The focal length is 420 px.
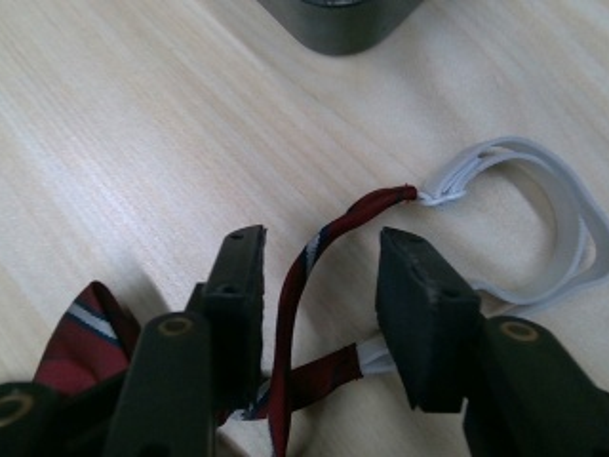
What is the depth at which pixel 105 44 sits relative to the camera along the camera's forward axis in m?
0.136

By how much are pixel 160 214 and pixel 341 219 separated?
0.061m

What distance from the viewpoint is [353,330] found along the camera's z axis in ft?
0.411

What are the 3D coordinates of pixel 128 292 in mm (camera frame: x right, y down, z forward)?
(-58, 21, 132)

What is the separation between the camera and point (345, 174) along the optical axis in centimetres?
12.7

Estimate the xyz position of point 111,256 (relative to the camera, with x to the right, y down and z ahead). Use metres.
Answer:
(-0.064, 0.009, 0.133)

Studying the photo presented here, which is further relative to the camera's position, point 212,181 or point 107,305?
point 212,181

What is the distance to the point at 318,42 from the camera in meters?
0.122

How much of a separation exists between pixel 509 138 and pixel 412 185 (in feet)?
0.098

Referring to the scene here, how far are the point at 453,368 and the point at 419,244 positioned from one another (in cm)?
2.8

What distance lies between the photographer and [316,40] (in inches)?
4.78

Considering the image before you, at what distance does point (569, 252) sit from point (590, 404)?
0.080 meters

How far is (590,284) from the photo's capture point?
0.120 metres

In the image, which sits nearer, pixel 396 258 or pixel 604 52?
pixel 396 258

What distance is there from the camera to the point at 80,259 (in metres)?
0.134

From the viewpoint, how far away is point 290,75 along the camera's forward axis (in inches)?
5.10

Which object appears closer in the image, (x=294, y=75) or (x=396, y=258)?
(x=396, y=258)

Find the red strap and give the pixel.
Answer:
[297,286]
